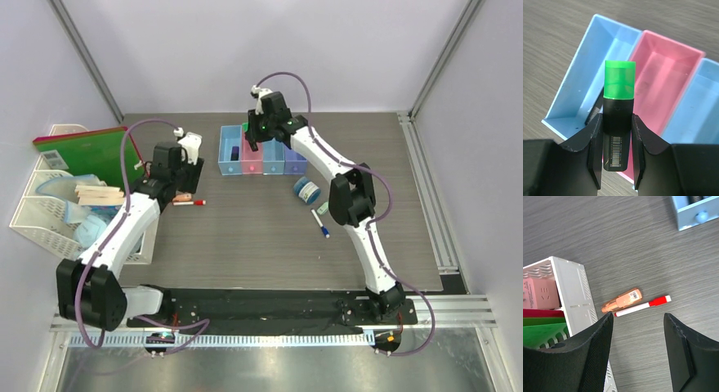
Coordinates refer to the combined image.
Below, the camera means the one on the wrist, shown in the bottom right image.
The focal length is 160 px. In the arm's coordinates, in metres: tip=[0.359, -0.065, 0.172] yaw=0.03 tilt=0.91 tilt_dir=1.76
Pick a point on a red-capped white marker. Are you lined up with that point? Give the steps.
Red-capped white marker: at (641, 305)
Going straight down, the gripper lands at: (656, 306)
Error right in the picture ≈ -0.027 m
Error up in the picture ≈ 0.001 m
Picture right, in the arm's axes = (cos(yaw), sin(yaw)) = (cos(0.03), sin(0.03)) = (1.000, 0.030)
Picture up, in the arm's axes = (-sin(yaw), cos(yaw)) = (-0.030, 1.000)
Move = error right · picture right + error up · picture up = -0.027 · (1.000, 0.030) + 0.001 · (-0.030, 1.000) = (-0.027, 0.000) m
New position = tip + move = (0.359, -0.065) + (-0.027, 0.000) = (0.332, -0.065) m
Distance to move = √((-0.027)² + 0.000²) = 0.027 m
Lined up (within 0.02 m)? 0.027 ≥ 0.02, so no
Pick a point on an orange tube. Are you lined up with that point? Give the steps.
Orange tube: at (622, 300)
Going straight down, the gripper lands at: (656, 306)
Error right in the picture ≈ -0.064 m
Error up in the picture ≈ 0.009 m
Picture right, in the arm's axes = (cos(yaw), sin(yaw)) = (cos(0.03), sin(0.03)) = (1.000, 0.030)
Picture up, in the arm's axes = (-sin(yaw), cos(yaw)) = (-0.030, 1.000)
Move = error right · picture right + error up · picture up = -0.064 · (1.000, 0.030) + 0.009 · (-0.030, 1.000) = (-0.064, 0.007) m
New position = tip + move = (0.359, -0.065) + (-0.064, 0.007) = (0.295, -0.058) m
Distance to move = √((-0.064)² + 0.007²) = 0.064 m
Lined up (within 0.02 m)? 0.064 ≥ 0.02, so no
